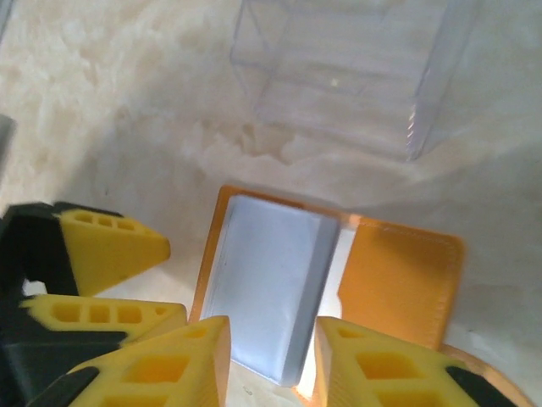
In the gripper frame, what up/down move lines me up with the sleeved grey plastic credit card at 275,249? The gripper's vertical error to the sleeved grey plastic credit card at 275,249, expressed in its own frame, is 3.4 cm down.
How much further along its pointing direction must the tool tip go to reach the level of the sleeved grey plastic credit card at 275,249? Only counting the approach direction, the sleeved grey plastic credit card at 275,249 is forward of the fingertip plane by 9.5 cm.
